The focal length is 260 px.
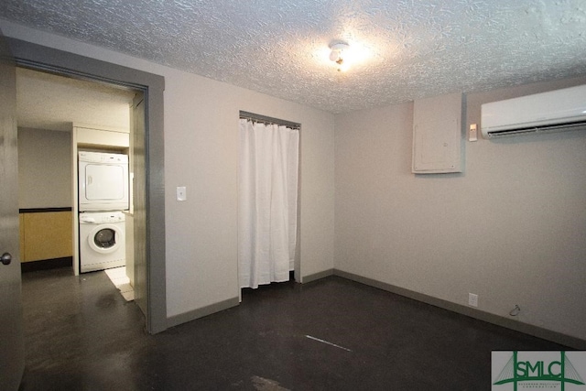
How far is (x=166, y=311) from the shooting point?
2354 millimetres

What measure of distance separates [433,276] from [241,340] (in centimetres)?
221

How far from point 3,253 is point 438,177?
3.56m

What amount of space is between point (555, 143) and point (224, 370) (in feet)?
10.8

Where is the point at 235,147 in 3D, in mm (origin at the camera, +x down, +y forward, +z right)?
(-513, 2822, -616)

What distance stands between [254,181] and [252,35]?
1713 mm

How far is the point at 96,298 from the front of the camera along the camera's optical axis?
3049 mm

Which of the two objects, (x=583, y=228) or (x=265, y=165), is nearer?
(x=583, y=228)

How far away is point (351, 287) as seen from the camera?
136 inches

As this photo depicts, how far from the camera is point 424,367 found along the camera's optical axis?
6.32 ft

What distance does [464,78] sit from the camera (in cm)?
240

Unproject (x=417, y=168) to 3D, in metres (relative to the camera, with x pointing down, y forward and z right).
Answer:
(-0.30, 3.01, 1.43)

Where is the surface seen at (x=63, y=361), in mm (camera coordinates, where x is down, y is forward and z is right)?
(1222, 1932, -1691)

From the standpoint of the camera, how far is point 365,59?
2088 millimetres

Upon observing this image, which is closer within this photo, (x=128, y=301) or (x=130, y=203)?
(x=128, y=301)

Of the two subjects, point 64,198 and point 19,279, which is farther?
point 64,198

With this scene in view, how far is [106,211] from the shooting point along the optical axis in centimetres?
428

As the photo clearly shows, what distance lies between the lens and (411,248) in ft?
10.4

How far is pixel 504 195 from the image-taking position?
2.54 meters

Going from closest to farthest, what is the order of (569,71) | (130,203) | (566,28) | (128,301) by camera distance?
(566,28) < (569,71) < (128,301) < (130,203)

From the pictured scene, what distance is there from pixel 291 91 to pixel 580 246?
2991mm

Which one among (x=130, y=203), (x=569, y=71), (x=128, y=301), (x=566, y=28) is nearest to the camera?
(x=566, y=28)

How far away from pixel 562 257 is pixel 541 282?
0.28 metres
